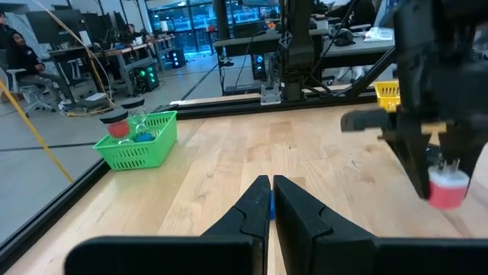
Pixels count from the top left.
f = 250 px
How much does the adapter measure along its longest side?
That's around 1.7 in.

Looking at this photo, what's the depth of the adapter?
The camera is 9.4 in from the adapter.

